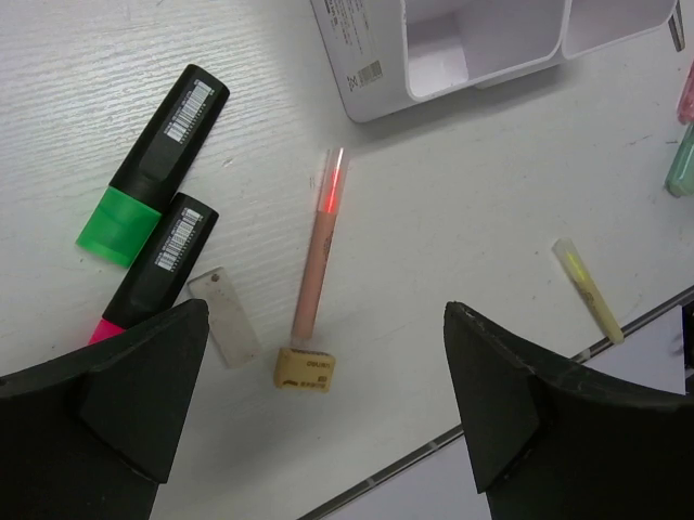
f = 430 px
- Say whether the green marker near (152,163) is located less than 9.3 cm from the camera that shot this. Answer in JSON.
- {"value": false}
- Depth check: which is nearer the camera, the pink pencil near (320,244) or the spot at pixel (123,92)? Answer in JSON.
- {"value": "spot at pixel (123,92)"}
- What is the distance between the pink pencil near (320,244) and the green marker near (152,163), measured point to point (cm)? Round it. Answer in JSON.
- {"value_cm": 10}
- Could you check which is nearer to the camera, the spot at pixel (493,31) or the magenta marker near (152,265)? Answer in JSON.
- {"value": "magenta marker near (152,265)"}
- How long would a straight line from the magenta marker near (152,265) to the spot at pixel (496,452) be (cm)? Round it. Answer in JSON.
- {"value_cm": 17}
